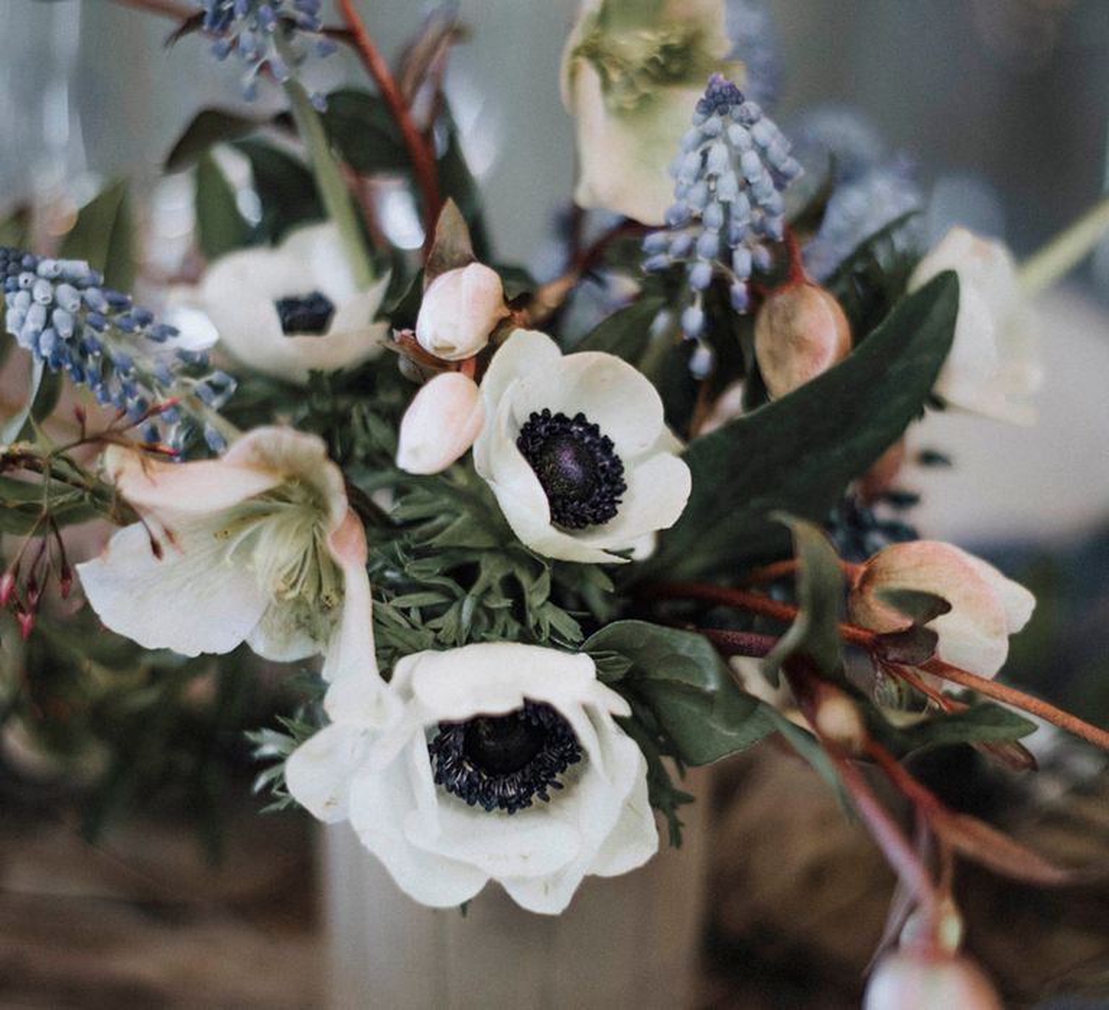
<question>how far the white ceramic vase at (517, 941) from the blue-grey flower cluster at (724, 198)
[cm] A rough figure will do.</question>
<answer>19 centimetres.</answer>
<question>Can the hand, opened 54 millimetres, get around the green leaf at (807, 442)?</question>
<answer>Yes.</answer>
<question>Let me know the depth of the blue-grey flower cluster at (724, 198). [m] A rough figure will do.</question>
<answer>0.37 metres.</answer>
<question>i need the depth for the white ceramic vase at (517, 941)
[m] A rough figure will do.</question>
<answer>0.44 metres.</answer>
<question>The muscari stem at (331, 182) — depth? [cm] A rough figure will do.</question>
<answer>43 centimetres.</answer>
